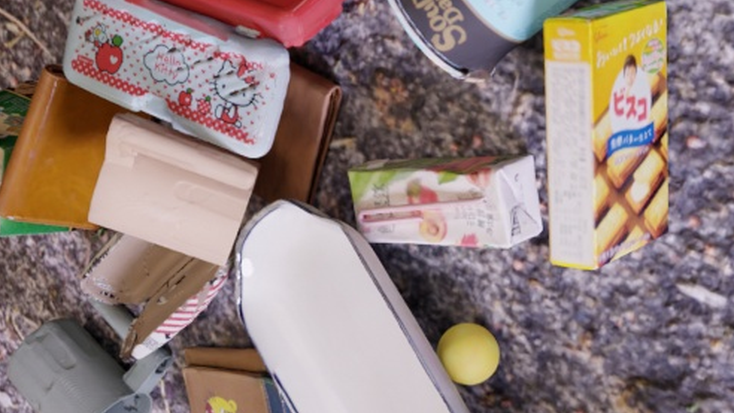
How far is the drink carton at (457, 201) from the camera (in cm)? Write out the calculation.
Edges: (353, 208), (538, 199)
Physical size ≈ 12.0 cm
Size in pixels = sqrt((538 - 353)^2 + (208 - 199)^2) = 185 px
Focal length ≈ 1370 px
Depth = focal length * physical size / size in pixels = 1370 * 12.0 / 185 = 88.9 cm
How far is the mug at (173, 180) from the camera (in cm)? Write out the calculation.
Edges: (100, 167), (245, 216)
Physical size ≈ 10.7 cm
Size in pixels = sqrt((245 - 100)^2 + (216 - 167)^2) = 153 px
Depth = focal length * physical size / size in pixels = 1370 * 10.7 / 153 = 95.8 cm
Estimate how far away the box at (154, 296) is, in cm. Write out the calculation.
Edges: (195, 257), (125, 355)
Physical size ≈ 9.4 cm
Size in pixels = sqrt((195 - 125)^2 + (355 - 257)^2) = 120 px
Depth = focal length * physical size / size in pixels = 1370 * 9.4 / 120 = 107.3 cm
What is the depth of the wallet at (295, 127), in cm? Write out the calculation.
Edges: (294, 61), (255, 208)
Physical size ≈ 11.0 cm
Size in pixels = sqrt((294 - 255)^2 + (208 - 61)^2) = 152 px
Depth = focal length * physical size / size in pixels = 1370 * 11.0 / 152 = 99.1 cm
